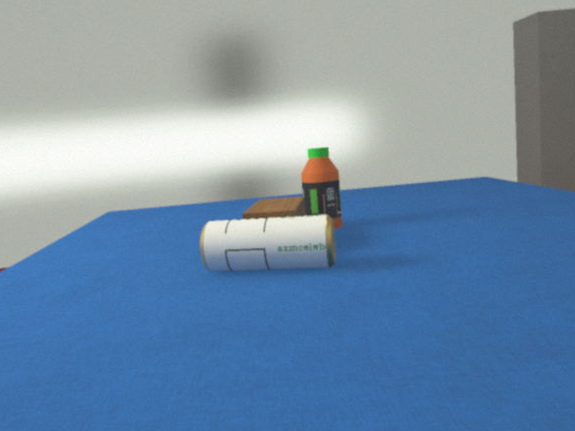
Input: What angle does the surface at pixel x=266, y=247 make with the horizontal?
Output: 86°
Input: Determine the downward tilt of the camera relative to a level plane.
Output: 9°
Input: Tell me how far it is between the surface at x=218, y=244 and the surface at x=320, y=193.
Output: 24.1 centimeters
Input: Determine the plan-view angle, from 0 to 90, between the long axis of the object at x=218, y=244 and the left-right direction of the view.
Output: 9°
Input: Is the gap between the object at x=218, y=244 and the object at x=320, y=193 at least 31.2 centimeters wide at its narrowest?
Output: no
